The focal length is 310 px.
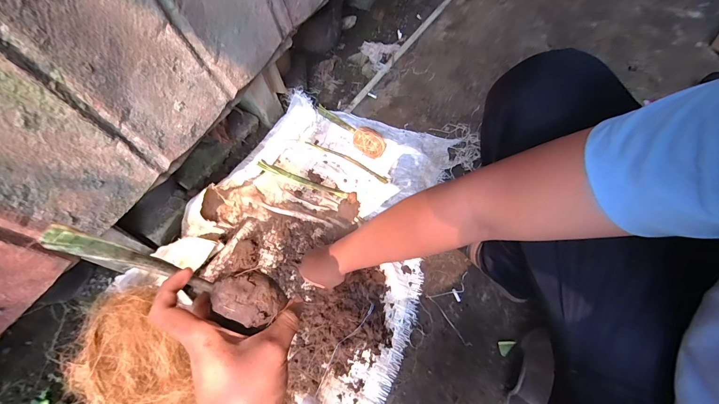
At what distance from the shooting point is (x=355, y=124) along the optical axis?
925 millimetres

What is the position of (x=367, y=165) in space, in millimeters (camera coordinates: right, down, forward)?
(23, -103, 868)

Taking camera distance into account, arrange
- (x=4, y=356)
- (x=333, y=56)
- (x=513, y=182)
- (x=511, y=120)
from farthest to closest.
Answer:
(x=333, y=56) → (x=4, y=356) → (x=511, y=120) → (x=513, y=182)

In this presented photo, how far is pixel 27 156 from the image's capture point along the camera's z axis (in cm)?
42.0

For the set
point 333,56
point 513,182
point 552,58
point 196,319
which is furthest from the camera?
point 333,56

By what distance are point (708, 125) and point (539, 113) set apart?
19.1cm

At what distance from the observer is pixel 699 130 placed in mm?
198

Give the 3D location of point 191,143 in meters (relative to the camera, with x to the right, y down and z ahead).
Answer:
(-0.332, -0.115, 0.607)

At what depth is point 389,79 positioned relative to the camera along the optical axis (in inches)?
39.31

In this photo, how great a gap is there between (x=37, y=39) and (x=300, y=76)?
651 mm

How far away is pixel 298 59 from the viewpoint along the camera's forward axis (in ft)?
3.255

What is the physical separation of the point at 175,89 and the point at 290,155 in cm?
36.4

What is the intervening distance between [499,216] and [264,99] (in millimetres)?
716

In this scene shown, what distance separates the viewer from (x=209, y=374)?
0.236 meters

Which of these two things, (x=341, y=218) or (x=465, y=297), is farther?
(x=341, y=218)

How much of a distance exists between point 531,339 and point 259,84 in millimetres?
847

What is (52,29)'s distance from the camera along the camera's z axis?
0.389 metres

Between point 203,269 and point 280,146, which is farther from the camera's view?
point 280,146

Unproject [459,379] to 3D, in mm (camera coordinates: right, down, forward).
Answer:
(204, 361, 624)

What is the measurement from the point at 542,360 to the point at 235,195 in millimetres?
780

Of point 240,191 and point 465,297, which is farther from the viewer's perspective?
point 240,191

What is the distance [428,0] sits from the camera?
1.167 m

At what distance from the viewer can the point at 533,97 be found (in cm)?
36.9
